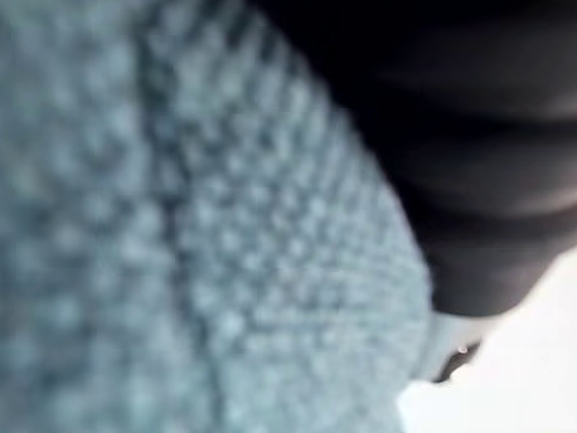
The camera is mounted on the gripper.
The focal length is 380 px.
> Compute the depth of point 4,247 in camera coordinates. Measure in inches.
1.9 in.
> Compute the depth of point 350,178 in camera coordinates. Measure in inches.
3.2 in.
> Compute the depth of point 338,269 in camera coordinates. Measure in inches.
3.1 in.
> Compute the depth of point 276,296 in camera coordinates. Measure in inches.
2.3 in.
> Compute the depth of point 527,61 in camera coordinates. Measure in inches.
3.3 in.
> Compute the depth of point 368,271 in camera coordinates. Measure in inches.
3.3 in.
